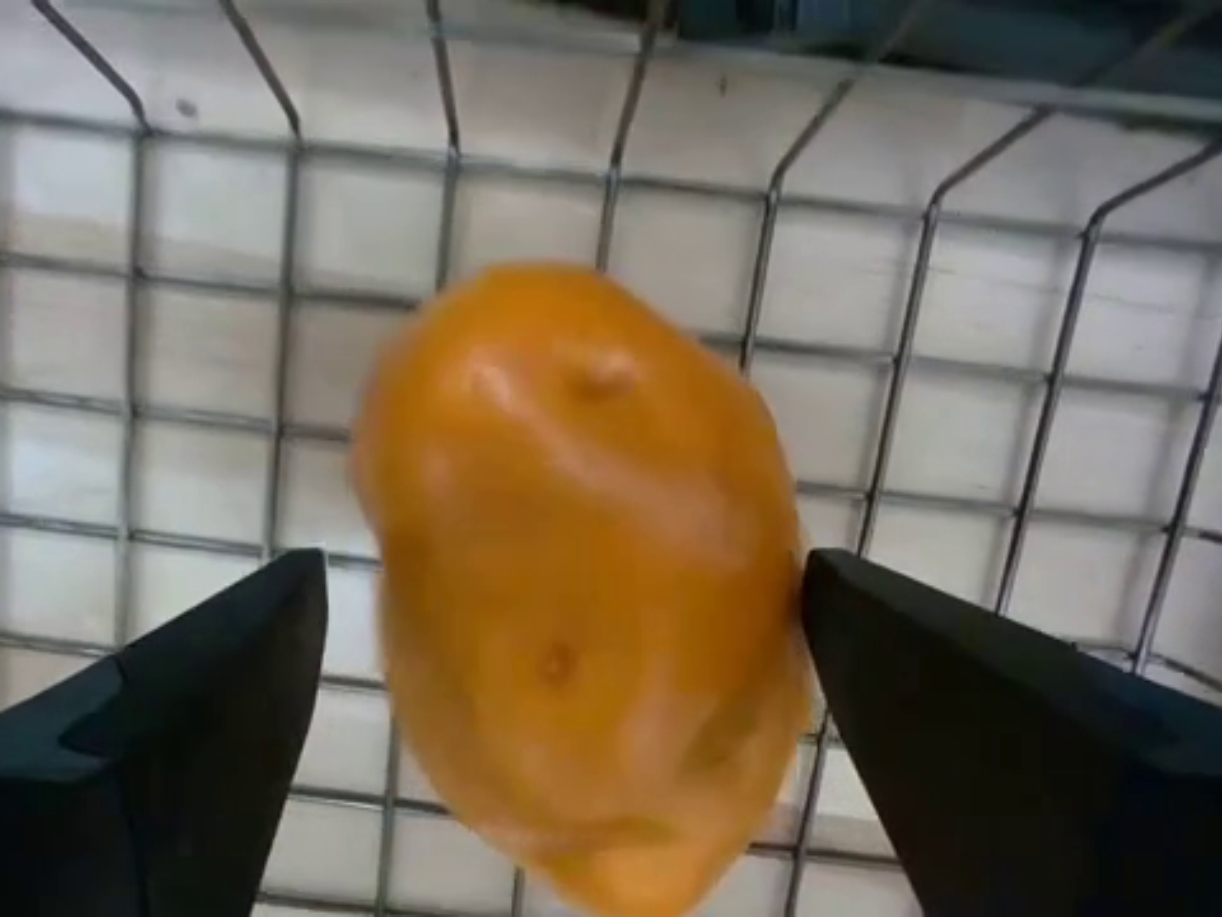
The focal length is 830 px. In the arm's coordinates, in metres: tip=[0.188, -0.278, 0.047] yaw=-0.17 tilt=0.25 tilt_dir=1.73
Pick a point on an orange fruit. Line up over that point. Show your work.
Orange fruit: pixel (574, 574)
Where the gripper would land: (590, 594)
Offset right in the image ≈ -0.002 m
Offset up in the image ≈ 0.005 m
Image right, in the arm's axes = (cos(yaw), sin(yaw)) = (cos(-0.17), sin(-0.17)) = (0.986, -0.169)
Image up, in the arm's axes = (-sin(yaw), cos(yaw)) = (0.169, 0.986)
Move = offset right × image right + offset up × image up = -0.002 × (0.986, -0.169) + 0.005 × (0.169, 0.986) = (-0.001, 0.005) m
Goal = tip + move = (0.188, -0.278) + (-0.001, 0.005) = (0.187, -0.273) m
Distance to move = √((-0.001)² + 0.005²) = 0.005 m
Lined up to begin with (within 0.02 m)? 0.005 < 0.02, so yes
